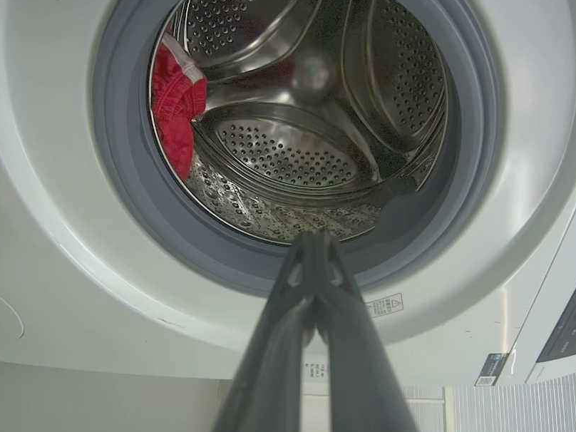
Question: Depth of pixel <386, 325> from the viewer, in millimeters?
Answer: 403

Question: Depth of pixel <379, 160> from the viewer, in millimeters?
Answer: 707

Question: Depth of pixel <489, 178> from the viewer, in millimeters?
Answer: 298

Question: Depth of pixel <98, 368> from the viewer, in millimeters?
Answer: 492

